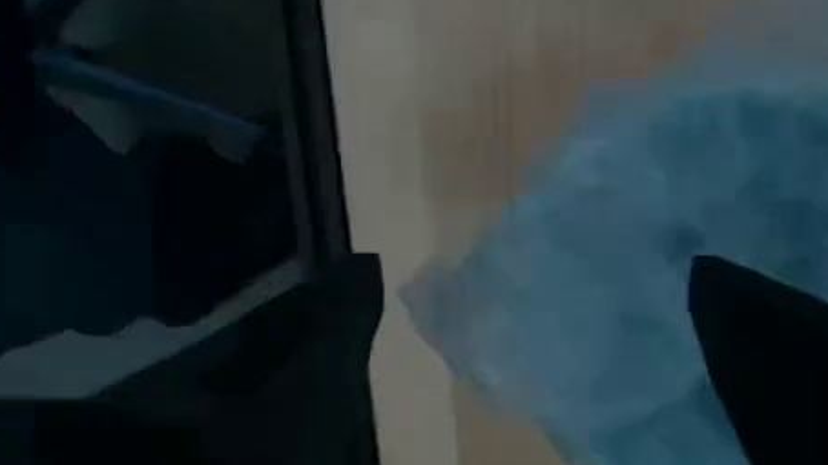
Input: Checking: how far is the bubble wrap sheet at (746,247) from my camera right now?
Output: 8.2 inches
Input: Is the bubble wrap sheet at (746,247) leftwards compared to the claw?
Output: No
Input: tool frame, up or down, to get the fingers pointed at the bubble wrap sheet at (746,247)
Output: Down
